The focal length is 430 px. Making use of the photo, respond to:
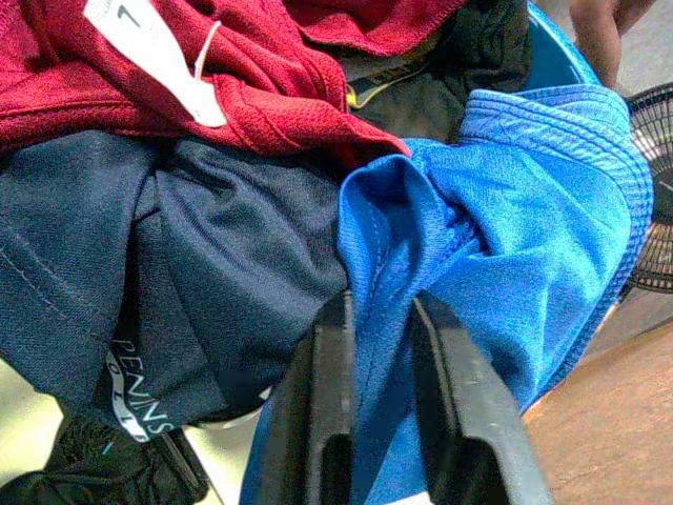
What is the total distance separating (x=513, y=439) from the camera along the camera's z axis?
0.066 m

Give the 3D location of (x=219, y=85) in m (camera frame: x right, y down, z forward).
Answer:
(-0.036, -0.049, 0.131)

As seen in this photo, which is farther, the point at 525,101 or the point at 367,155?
the point at 525,101

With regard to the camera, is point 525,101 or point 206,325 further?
point 525,101

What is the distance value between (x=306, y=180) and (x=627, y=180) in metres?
0.137

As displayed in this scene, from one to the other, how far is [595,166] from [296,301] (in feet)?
0.482

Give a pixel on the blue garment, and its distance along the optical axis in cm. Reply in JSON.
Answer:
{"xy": [505, 242], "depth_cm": 12.0}

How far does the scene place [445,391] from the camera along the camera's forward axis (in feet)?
0.248

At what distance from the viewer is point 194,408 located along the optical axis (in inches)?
5.98

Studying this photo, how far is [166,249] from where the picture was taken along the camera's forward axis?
11.8 centimetres

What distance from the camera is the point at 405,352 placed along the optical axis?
10.8cm

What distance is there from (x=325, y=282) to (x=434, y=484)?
58mm

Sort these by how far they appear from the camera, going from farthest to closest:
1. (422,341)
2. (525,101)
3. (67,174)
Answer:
(525,101) → (67,174) → (422,341)

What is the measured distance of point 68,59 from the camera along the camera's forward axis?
0.422 ft

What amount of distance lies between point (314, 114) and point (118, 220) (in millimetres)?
63

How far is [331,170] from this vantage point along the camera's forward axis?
14.0cm

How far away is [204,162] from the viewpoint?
0.124 metres

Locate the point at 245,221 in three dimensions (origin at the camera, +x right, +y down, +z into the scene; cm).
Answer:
(-2.6, -0.6, 11.9)
